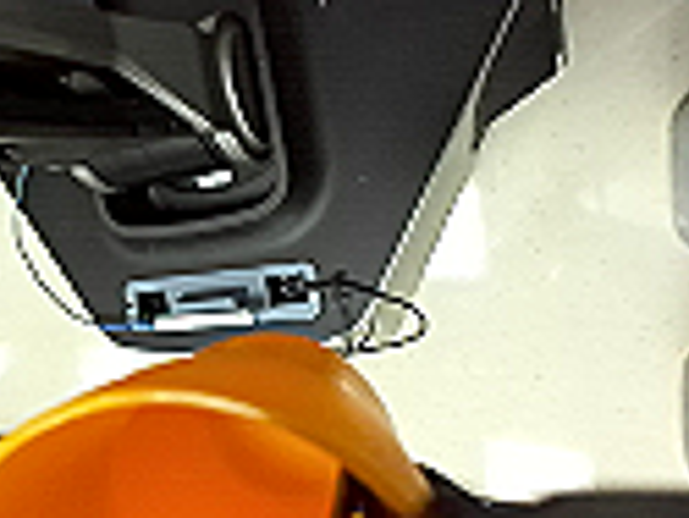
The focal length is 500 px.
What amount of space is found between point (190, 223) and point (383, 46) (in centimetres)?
23.4

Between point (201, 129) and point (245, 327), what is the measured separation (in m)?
0.200

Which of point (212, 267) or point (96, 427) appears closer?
point (96, 427)

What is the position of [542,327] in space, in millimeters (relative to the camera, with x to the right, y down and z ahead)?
(288, 101, 752)

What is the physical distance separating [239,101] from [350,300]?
0.193 meters

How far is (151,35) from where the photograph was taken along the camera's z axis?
1.087 feet

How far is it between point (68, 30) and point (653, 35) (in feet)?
2.169

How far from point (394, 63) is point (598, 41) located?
0.377 m

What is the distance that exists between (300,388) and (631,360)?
747mm

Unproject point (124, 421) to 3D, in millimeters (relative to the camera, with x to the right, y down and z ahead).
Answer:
(-66, 49, 144)

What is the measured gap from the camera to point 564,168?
69.5 centimetres

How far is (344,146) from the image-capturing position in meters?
0.438

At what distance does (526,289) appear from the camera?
0.745 meters

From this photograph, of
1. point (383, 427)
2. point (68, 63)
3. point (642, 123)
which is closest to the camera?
point (383, 427)

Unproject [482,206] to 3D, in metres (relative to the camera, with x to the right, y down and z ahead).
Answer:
(0.197, -0.076, 0.733)

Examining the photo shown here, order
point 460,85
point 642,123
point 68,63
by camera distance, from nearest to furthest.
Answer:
point 68,63 → point 460,85 → point 642,123

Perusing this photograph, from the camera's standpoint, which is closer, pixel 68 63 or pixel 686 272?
pixel 68 63

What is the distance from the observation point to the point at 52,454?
12.3 centimetres

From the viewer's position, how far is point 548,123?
68.8 cm

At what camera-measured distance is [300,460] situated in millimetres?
177

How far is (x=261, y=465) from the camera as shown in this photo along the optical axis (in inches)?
6.88

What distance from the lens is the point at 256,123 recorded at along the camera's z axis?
410 millimetres

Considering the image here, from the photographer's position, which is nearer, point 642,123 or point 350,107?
point 350,107
